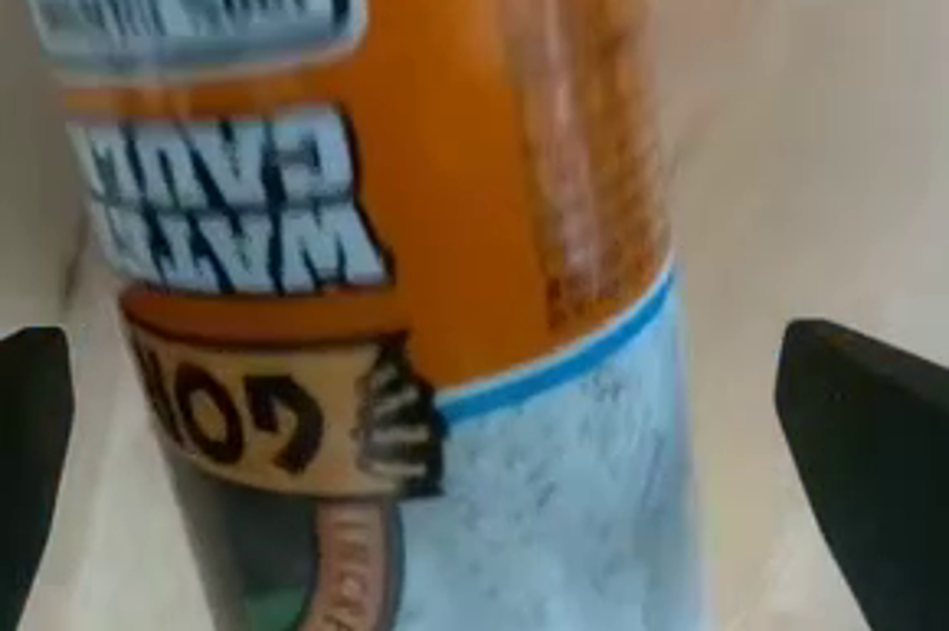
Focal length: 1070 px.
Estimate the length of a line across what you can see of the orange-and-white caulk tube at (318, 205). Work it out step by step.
Real span ≈ 4.1 cm
Edges: (94, 231), (657, 167)
Apparent span = √((657 - 94)² + (231 - 167)²) = 567 px
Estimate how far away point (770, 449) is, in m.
0.136
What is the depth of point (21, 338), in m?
0.101
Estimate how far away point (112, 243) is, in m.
0.078
